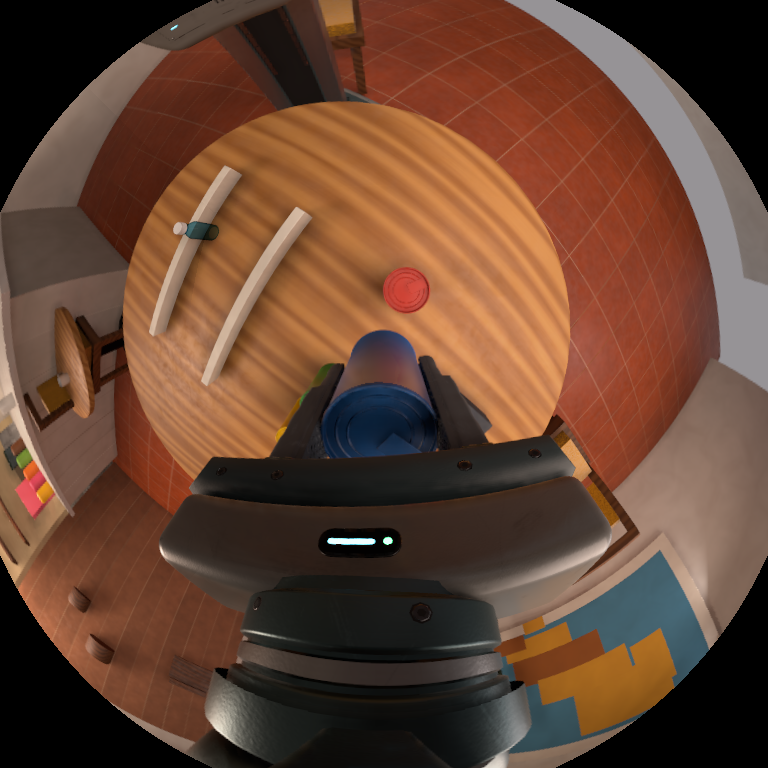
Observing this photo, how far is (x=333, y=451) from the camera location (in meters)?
0.135

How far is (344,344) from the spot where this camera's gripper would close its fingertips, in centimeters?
27.3

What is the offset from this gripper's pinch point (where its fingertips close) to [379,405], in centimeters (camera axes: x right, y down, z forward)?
(-0.1, 1.9, -8.6)

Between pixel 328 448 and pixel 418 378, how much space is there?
0.064m

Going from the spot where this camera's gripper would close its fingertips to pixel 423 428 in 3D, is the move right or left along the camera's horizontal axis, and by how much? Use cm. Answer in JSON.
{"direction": "right", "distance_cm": 2.1}

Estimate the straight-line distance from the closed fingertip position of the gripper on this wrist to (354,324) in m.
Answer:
0.264

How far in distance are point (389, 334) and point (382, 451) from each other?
0.111 metres

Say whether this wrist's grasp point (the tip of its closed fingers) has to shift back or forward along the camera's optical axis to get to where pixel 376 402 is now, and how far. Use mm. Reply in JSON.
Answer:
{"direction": "back", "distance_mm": 86}

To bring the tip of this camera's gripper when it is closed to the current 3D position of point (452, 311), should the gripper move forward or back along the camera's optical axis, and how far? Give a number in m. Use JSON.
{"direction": "forward", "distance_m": 0.227}

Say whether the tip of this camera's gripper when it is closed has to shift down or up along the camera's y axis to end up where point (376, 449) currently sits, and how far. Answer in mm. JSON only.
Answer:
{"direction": "down", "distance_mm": 44}

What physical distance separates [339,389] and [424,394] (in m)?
0.045

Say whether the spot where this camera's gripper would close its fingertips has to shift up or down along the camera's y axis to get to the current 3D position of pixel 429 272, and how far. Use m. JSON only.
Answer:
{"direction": "up", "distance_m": 0.185}

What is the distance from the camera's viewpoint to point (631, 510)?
151.2cm

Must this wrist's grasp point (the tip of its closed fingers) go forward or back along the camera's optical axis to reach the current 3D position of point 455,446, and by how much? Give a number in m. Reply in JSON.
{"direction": "back", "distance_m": 0.113}

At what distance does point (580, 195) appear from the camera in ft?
2.780

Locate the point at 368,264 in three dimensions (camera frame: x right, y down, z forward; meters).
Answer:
(-0.027, -0.206, 0.404)

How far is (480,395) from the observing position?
0.503 meters

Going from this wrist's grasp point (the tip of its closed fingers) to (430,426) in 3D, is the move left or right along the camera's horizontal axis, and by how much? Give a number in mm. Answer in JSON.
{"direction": "right", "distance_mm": 25}

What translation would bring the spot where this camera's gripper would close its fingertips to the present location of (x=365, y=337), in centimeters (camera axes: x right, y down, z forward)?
(-1.5, -3.1, 0.8)

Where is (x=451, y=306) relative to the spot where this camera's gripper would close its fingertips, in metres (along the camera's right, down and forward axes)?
(0.123, -0.131, 0.223)
